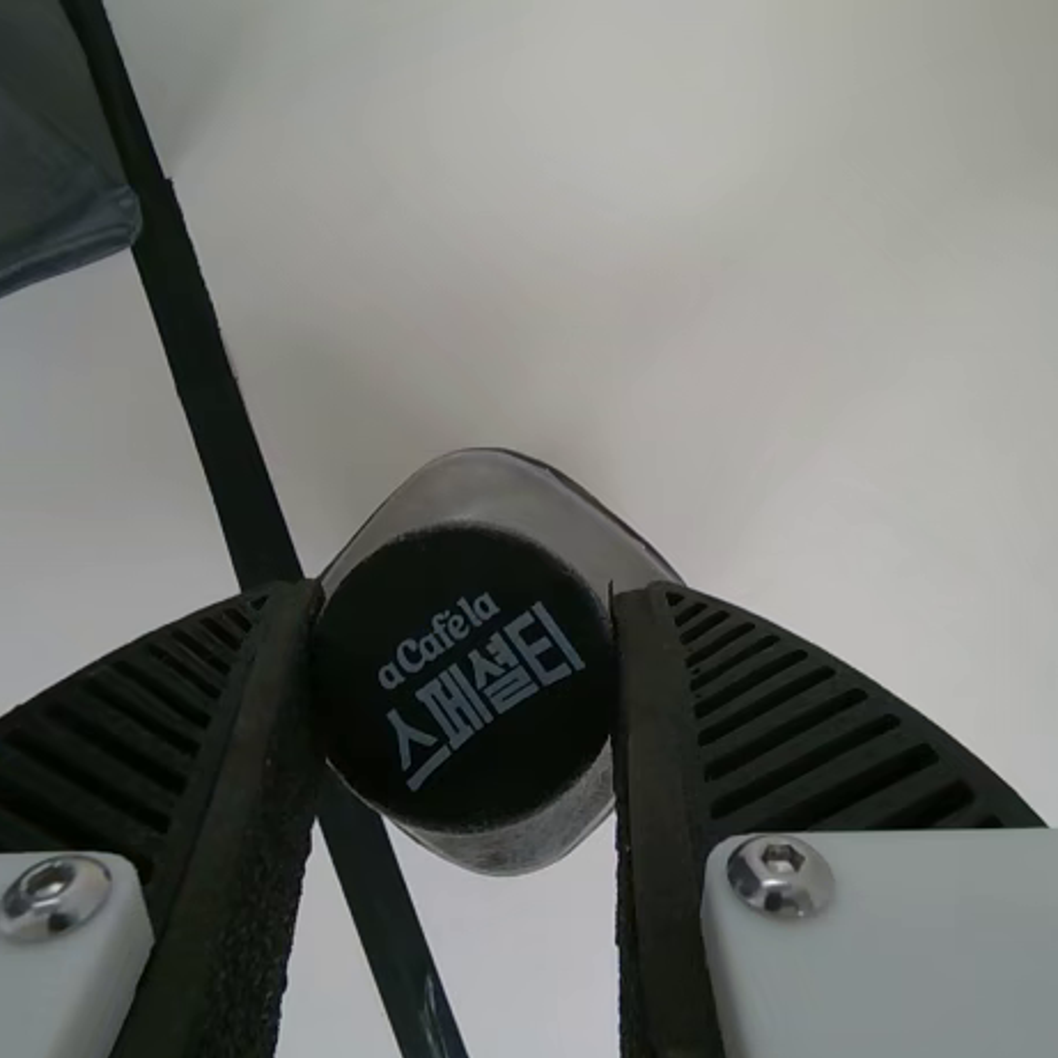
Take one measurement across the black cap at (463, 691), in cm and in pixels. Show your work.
Actual span ≈ 3.6 cm
Edge pixels: (463, 526), (463, 829)
Span in pixels = 829 − 526 = 303 px
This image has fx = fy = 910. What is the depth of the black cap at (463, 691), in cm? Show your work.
Depth = focal length × actual span / span in pixels = 910 × 3.6 / 303 = 10.8 cm
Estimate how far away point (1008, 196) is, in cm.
28.8
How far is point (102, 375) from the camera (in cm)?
28.9
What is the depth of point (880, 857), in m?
0.064
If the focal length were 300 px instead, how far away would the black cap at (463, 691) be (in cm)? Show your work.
Depth = focal length × actual span / span in pixels = 300 × 3.6 / 303 = 3.6 cm
